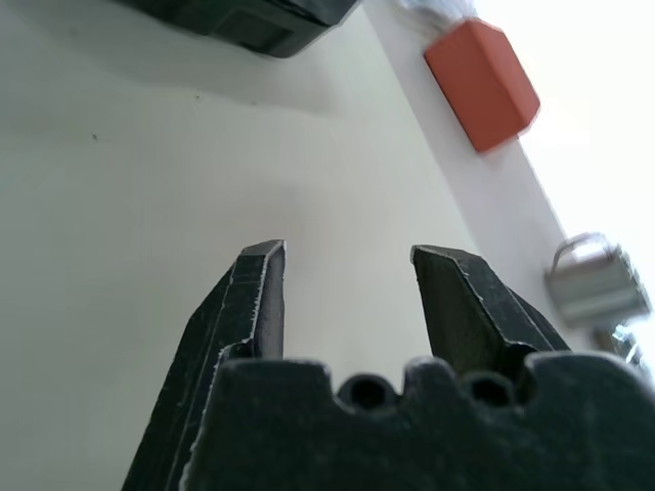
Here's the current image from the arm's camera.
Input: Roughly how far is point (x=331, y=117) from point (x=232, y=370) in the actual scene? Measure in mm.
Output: Approximately 177 millimeters.
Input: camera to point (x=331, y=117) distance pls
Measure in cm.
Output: Approximately 21.5 centimeters.
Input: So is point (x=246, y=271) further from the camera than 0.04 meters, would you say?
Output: Yep.
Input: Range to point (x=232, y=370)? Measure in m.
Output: Approximately 0.060 meters.
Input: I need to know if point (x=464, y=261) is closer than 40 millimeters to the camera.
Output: Nope.
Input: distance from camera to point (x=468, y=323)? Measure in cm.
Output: Approximately 7.3 centimeters.
